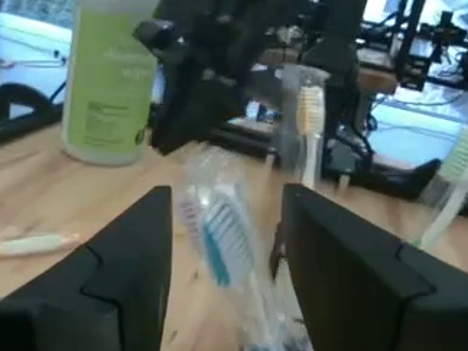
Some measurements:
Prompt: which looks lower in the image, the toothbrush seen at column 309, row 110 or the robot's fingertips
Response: In the image, the robot's fingertips appear lower than the toothbrush seen at column 309, row 110.

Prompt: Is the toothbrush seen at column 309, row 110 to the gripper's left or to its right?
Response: right

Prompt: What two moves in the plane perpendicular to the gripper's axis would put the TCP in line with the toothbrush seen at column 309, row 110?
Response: Move the gripper 0.063 m to the right and 0.036 m down.

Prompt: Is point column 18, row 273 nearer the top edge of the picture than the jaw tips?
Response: No.

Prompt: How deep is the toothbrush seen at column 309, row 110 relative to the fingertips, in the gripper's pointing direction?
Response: 0.175 m from the fingertips.

